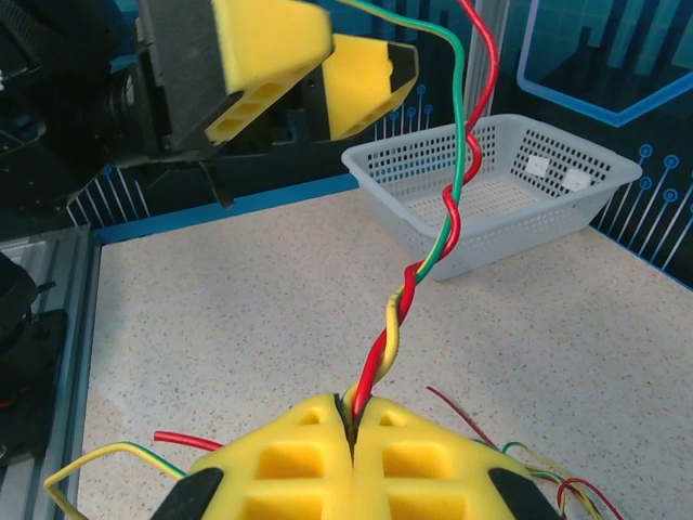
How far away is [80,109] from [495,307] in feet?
1.48

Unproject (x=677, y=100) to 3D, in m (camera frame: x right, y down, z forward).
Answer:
(0.400, -0.200, 0.510)

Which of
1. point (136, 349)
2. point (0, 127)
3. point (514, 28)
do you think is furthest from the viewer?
point (514, 28)

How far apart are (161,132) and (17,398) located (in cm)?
39.0

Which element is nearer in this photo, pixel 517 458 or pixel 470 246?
pixel 517 458

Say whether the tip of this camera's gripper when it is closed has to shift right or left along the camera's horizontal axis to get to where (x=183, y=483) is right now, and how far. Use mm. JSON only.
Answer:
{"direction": "left", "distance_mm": 25}

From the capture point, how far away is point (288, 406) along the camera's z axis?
415 millimetres

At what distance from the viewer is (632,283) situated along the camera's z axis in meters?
0.54

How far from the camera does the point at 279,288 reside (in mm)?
552

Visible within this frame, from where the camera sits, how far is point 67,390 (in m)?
0.43

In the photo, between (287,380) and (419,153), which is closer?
(287,380)

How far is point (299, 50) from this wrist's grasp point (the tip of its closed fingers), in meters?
0.12

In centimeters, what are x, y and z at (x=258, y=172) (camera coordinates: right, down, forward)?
(-16.0, -16.3, 75.6)

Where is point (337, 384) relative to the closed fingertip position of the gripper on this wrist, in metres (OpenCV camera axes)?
(-0.012, 0.088, 0.341)

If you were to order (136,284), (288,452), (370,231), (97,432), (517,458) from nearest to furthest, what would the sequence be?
(288,452), (517,458), (97,432), (136,284), (370,231)

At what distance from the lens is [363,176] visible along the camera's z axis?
0.57 metres

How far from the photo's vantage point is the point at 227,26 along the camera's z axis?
133 millimetres

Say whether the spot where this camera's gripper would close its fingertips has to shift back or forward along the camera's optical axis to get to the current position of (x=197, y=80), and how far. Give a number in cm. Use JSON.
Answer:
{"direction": "forward", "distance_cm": 5.2}

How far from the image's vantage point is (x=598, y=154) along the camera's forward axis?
1.998 feet

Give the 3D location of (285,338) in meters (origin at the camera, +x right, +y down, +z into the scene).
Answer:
(-0.072, 0.085, 0.486)

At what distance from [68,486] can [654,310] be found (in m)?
0.63

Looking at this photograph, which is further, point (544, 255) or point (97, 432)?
point (544, 255)

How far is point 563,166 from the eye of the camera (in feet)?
2.16

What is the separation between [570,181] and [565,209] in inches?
5.38

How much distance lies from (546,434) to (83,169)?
16.68 inches

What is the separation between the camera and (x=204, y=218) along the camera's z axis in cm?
71.3

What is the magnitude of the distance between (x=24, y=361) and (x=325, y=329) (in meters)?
0.30
